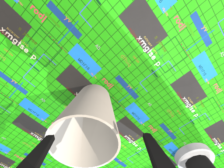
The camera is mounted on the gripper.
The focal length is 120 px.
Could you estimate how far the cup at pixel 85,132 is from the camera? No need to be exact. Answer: 195 mm.
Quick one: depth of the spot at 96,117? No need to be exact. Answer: 121 mm.
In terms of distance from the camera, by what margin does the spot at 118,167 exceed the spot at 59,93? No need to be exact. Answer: 93 mm.
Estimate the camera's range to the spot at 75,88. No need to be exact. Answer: 225 mm.
